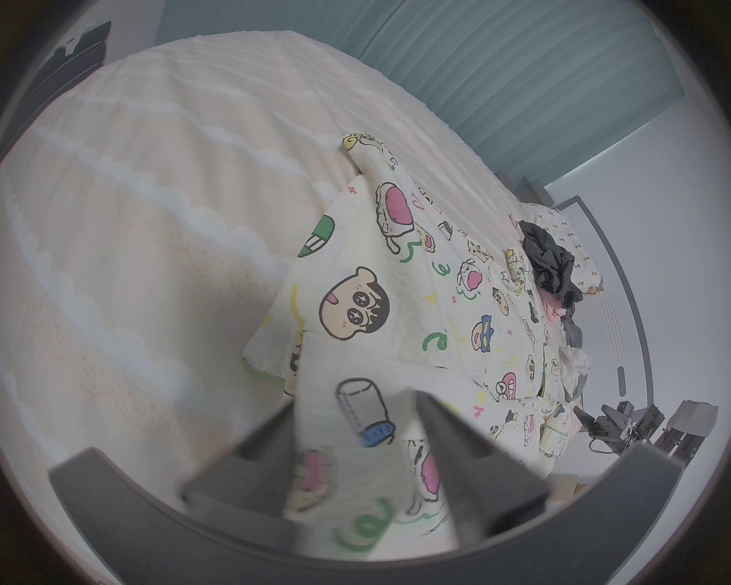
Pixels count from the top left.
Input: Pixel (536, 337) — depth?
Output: 0.298 m
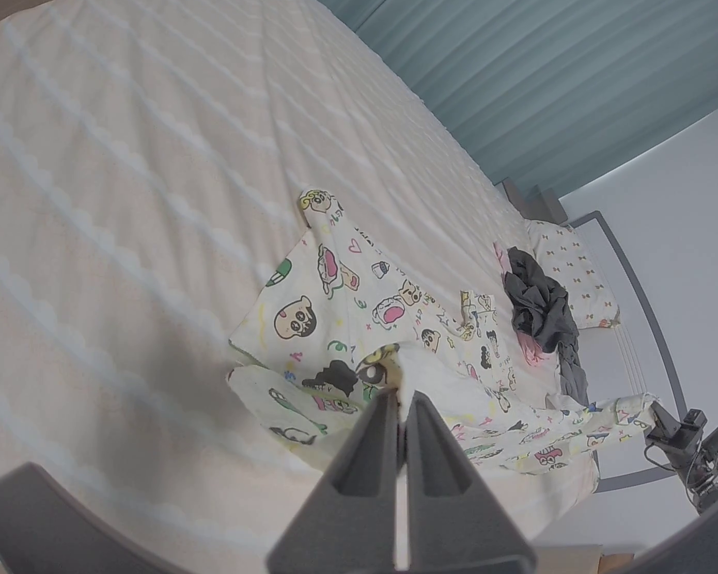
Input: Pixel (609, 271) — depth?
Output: 1.086 m
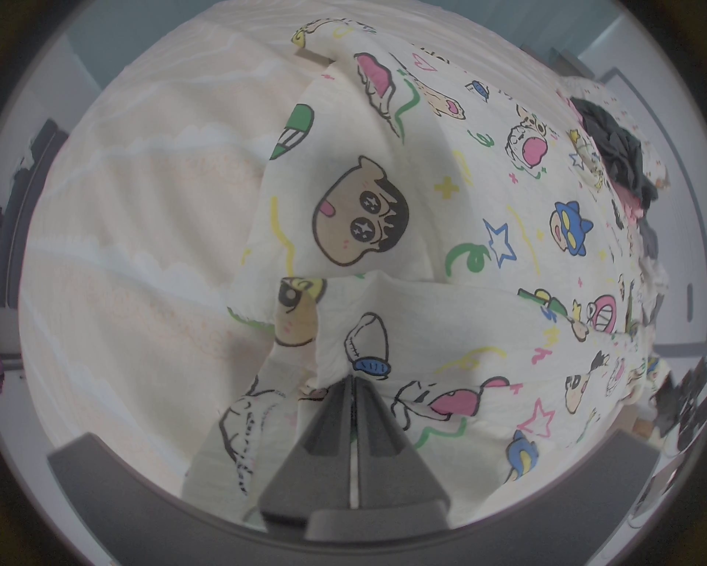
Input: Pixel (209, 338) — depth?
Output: 0.065 m
